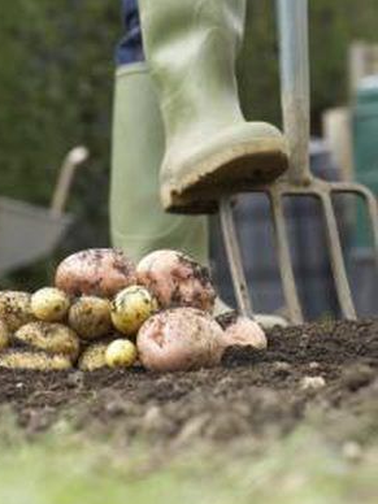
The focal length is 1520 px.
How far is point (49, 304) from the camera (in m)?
2.24
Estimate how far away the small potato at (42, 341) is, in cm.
222.5
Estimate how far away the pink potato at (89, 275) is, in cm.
230.7
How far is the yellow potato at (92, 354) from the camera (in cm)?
222.3
